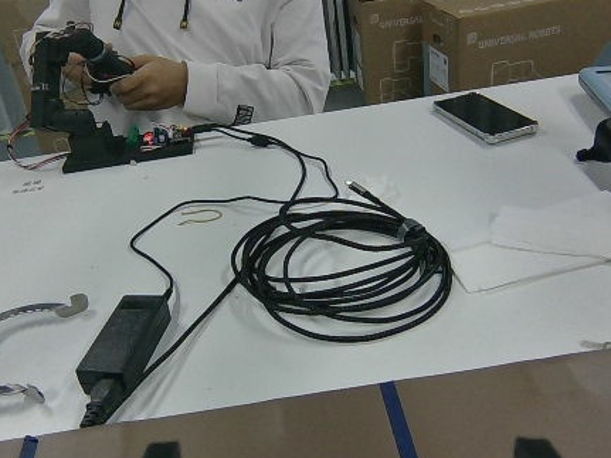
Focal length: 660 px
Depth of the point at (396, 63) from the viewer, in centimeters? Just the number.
285.9
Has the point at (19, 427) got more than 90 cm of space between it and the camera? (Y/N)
N
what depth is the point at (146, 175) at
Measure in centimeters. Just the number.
94.2
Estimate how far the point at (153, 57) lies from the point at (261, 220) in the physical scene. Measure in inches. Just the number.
20.4
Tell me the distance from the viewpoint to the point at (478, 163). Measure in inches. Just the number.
33.3
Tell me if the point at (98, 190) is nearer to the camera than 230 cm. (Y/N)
Y
